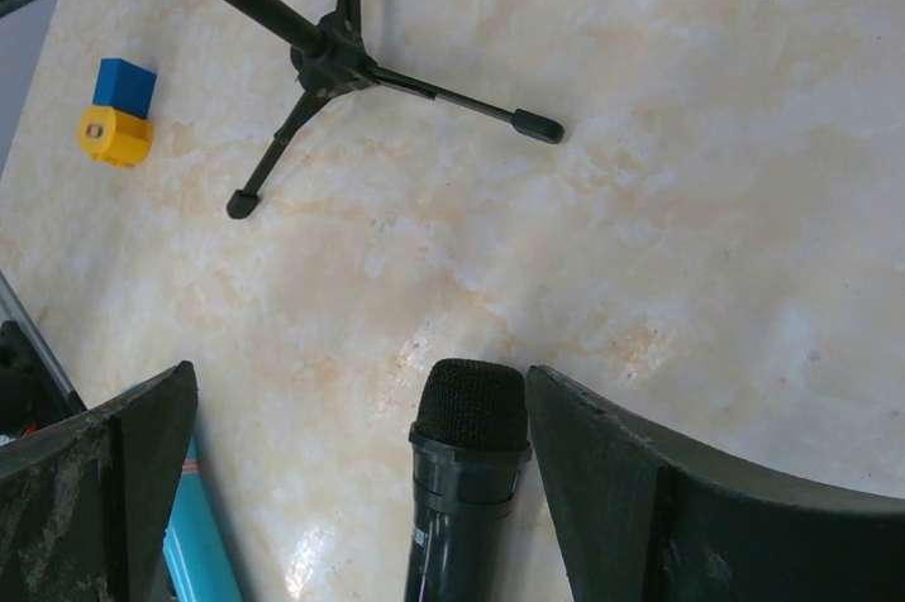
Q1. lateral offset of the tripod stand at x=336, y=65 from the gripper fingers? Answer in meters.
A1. Left: 0.015m.

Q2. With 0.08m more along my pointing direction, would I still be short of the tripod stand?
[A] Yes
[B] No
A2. A

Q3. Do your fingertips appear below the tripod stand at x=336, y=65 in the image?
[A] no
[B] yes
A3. B

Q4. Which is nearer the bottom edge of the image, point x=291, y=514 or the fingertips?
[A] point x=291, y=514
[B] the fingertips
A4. A

